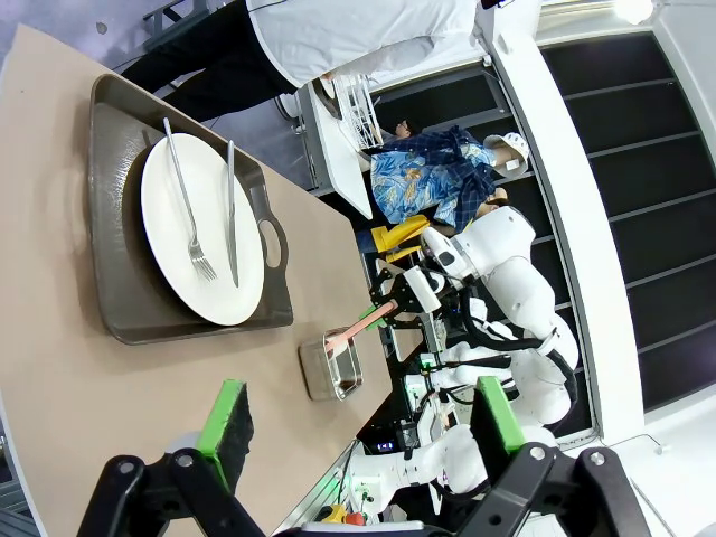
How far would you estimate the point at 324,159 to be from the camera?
1353 millimetres

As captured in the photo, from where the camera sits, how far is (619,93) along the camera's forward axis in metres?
3.673

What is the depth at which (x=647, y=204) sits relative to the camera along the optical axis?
3.624 meters

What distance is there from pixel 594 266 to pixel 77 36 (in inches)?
182.37

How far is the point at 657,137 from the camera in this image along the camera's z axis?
353.3 cm

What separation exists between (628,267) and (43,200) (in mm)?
4708

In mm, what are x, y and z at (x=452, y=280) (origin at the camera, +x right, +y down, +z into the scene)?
(163, 9, 680)

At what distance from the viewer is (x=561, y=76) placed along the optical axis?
391.3 cm

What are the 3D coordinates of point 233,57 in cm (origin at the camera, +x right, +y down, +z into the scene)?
(-35.8, -63.0, 103.0)

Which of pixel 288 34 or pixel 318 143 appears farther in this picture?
pixel 318 143

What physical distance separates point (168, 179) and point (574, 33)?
5164 mm

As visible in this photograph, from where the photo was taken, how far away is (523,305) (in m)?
0.644

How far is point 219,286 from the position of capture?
49.7 cm

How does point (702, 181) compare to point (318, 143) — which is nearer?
point (318, 143)

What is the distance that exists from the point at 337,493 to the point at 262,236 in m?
0.743

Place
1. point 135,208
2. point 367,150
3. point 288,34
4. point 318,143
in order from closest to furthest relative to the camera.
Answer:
1. point 135,208
2. point 288,34
3. point 318,143
4. point 367,150

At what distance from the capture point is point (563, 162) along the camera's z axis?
3.936 meters

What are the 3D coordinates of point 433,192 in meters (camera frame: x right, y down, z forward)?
(0.393, -0.420, 2.036)

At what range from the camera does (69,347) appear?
0.905 feet

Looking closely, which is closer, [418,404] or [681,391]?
[418,404]

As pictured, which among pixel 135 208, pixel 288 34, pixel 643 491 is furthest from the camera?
pixel 643 491

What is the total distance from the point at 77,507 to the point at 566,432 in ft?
16.164

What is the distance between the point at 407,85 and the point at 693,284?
4.160 m
